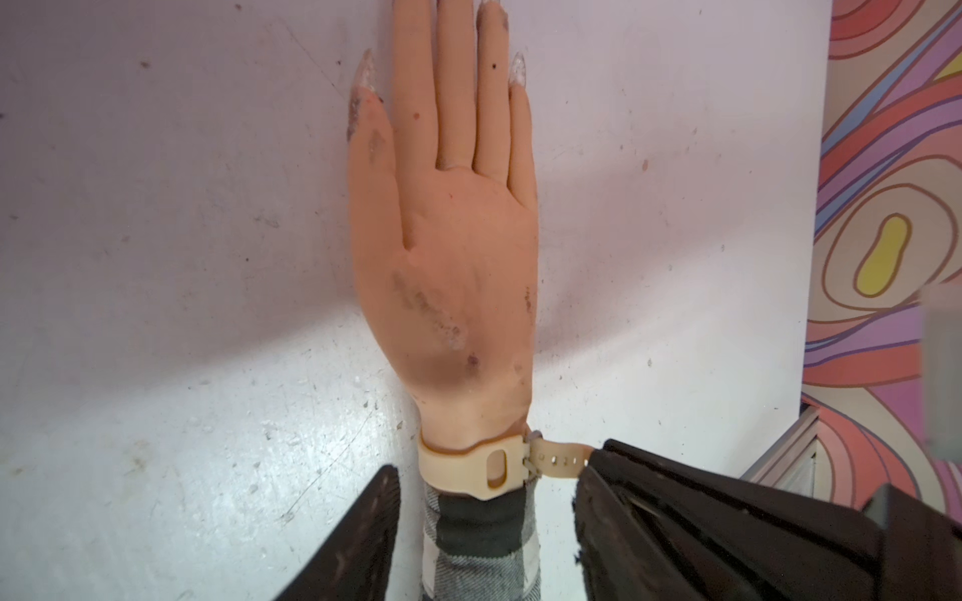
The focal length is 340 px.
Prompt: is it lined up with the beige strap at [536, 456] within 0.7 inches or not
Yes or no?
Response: no

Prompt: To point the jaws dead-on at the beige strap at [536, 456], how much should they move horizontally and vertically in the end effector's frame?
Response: right by 1.0 inches / down by 1.5 inches

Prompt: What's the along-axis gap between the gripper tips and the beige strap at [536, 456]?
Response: approx. 1.6 inches

